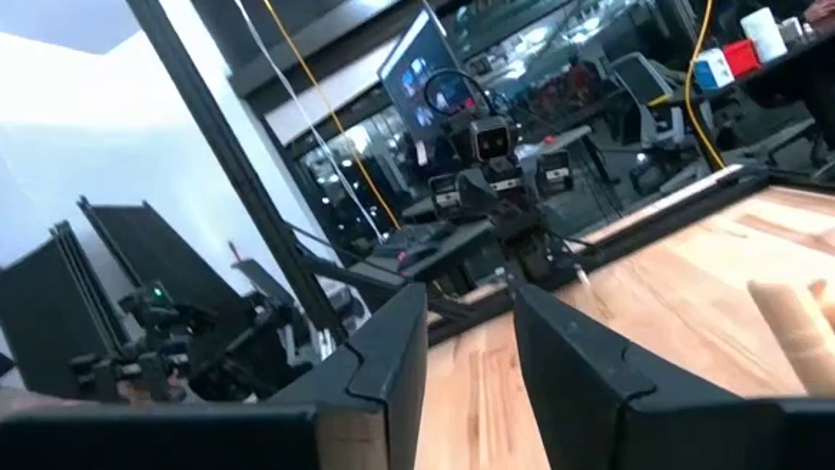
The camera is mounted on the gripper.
Query: How far should the end effector advance along its axis to be level with the wooden handle @ [809, 327] in inches? Return JSON.
Result: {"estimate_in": 1.7}
Query: Lateral offset, tool tip to the wooden handle @ [809, 327] in inches? Return JSON. Use signs: + is right.
Result: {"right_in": 4.8}
